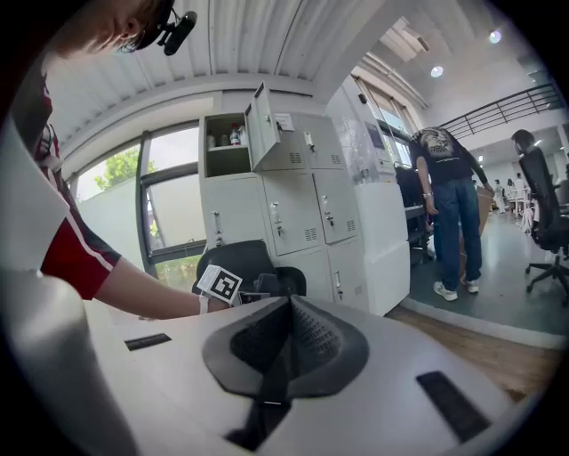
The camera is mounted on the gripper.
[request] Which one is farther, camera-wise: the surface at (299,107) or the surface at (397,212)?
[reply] The surface at (299,107).
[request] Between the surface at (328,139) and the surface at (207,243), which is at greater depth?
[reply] The surface at (328,139).
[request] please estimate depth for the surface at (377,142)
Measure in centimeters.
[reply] Approximately 158.5 centimetres.
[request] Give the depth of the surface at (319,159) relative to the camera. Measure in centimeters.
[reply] Approximately 77.5 centimetres.
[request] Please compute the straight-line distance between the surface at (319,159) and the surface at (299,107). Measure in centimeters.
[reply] Approximately 116.0 centimetres.
